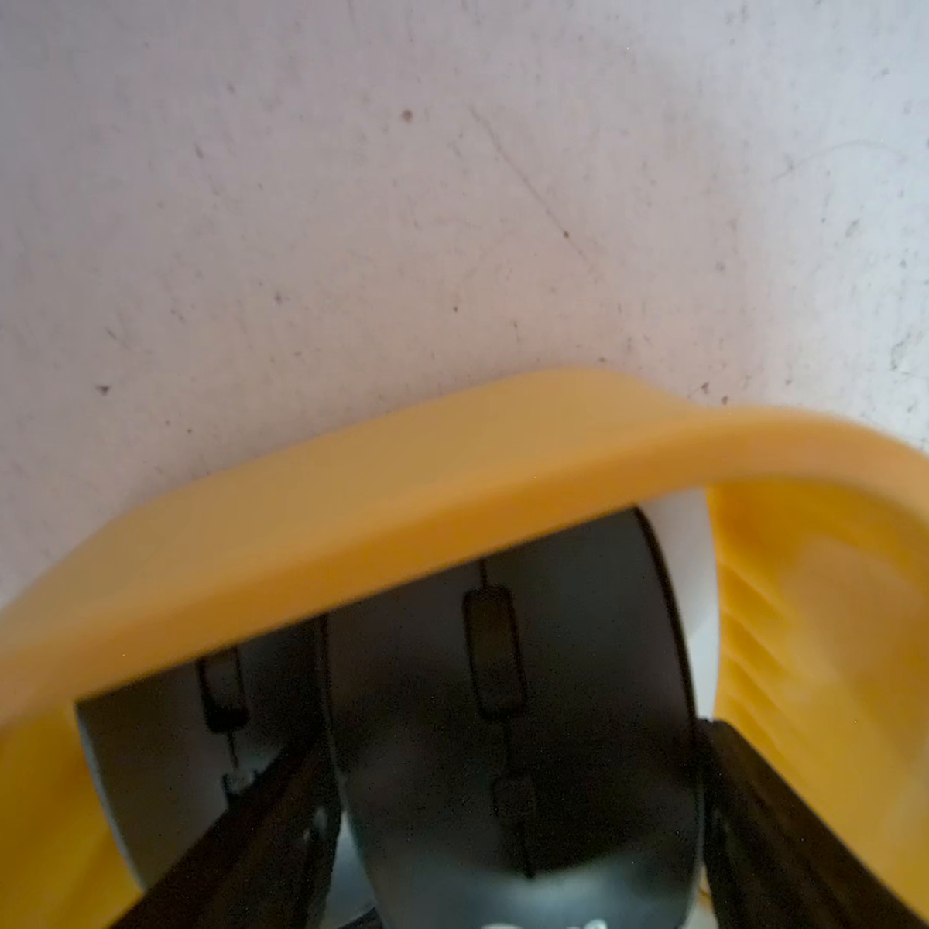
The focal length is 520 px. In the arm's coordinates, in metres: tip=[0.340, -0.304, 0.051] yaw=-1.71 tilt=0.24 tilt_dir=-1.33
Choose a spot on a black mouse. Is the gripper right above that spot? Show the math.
Black mouse: at (574, 642)
Going straight down, the gripper lands at: (513, 750)
Offset right in the picture: about 0.007 m
Offset up in the picture: about 0.030 m
Picture right, in the arm's axes = (cos(yaw), sin(yaw)) = (cos(-1.71), sin(-1.71)) = (-0.139, -0.990)
Picture up, in the arm's axes = (-sin(yaw), cos(yaw)) = (0.990, -0.139)
Move = offset right * picture right + offset up * picture up = 0.007 * (-0.139, -0.990) + 0.030 * (0.990, -0.139) = (0.029, -0.011) m
Target = tip + move = (0.340, -0.304) + (0.029, -0.011) = (0.369, -0.315) m
Distance to move = sqrt(0.029^2 + (-0.011)^2) = 0.031 m
Lined up (within 0.02 m)? 0.031 >= 0.02, so no
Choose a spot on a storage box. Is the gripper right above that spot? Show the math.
Storage box: at (491, 484)
Going straight down, the gripper lands at: (513, 750)
Offset right in the picture: about -0.008 m
Offset up in the picture: about 0.065 m
Picture right, in the arm's axes = (cos(yaw), sin(yaw)) = (cos(-1.71), sin(-1.71)) = (-0.139, -0.990)
Picture up, in the arm's axes = (-sin(yaw), cos(yaw)) = (0.990, -0.139)
Move = offset right * picture right + offset up * picture up = -0.008 * (-0.139, -0.990) + 0.065 * (0.990, -0.139) = (0.065, -0.001) m
Target = tip + move = (0.340, -0.304) + (0.065, -0.001) = (0.405, -0.305) m
Distance to move = sqrt(0.065^2 + (-0.001)^2) = 0.065 m
Lined up (within 0.02 m)? 0.065 >= 0.02, so no
